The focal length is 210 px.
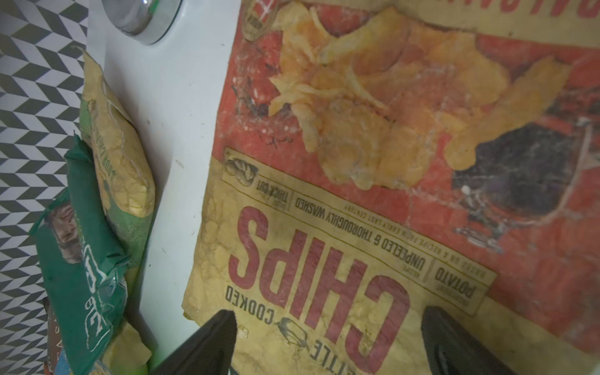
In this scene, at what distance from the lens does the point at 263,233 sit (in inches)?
5.11

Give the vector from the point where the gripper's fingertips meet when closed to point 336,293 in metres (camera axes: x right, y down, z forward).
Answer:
(0.012, 0.001, 0.022)

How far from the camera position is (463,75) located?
8.6 centimetres

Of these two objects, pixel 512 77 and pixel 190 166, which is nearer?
pixel 512 77

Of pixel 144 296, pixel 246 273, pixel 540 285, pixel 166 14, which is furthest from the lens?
pixel 144 296

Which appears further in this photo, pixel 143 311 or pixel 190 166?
pixel 143 311

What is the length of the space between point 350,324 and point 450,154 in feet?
0.311

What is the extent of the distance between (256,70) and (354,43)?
0.056 m

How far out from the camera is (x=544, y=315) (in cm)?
7.8

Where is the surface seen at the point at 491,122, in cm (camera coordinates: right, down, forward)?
(7.0, -2.7, 8.2)

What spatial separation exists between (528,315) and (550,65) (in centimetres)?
8.6

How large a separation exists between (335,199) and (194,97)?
15.6cm

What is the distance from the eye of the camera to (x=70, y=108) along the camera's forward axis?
338 mm

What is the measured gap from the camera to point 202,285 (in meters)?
0.159

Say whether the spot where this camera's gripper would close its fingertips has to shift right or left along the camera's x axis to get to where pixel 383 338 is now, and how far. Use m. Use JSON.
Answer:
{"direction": "right", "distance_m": 0.036}

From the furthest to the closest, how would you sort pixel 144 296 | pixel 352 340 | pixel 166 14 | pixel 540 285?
pixel 144 296 → pixel 166 14 → pixel 352 340 → pixel 540 285

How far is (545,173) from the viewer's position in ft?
0.249

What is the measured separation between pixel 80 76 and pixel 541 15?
0.524 metres

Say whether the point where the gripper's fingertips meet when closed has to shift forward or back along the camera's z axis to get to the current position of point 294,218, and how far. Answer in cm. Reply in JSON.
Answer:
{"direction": "forward", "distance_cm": 2.7}

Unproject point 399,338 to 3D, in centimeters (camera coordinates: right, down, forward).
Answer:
(4.3, 6.7, 10.6)

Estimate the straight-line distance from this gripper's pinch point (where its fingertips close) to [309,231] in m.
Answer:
0.040

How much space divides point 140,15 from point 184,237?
0.189 metres

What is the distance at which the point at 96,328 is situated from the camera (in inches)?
9.69

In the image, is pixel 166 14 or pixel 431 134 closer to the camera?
pixel 431 134

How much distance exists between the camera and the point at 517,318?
8.1cm

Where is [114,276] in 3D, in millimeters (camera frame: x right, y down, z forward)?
(-199, 76, 209)

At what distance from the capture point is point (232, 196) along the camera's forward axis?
0.137 metres
